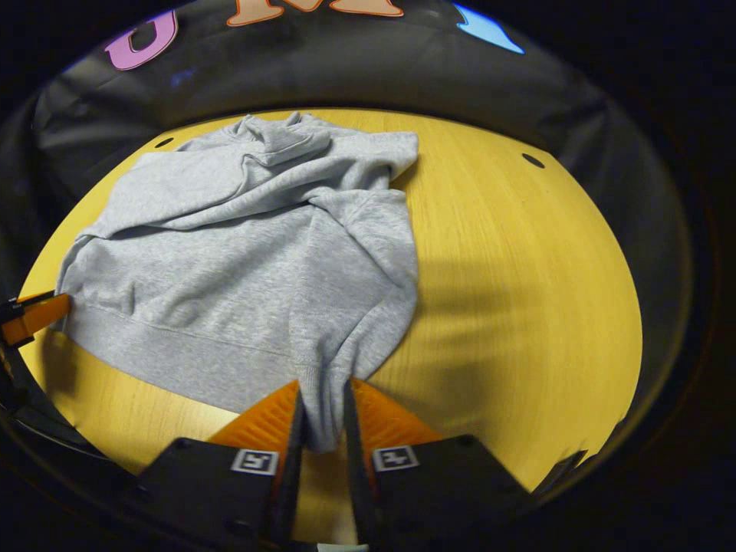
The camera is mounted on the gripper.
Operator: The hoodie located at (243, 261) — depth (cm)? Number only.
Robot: 16.5
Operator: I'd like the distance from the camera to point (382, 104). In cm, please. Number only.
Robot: 44.0
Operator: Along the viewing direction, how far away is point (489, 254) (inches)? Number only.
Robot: 8.4
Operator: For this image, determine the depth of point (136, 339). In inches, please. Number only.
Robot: 4.7
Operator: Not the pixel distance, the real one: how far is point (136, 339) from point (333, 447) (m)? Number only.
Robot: 0.170
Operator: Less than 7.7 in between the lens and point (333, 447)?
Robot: Yes.
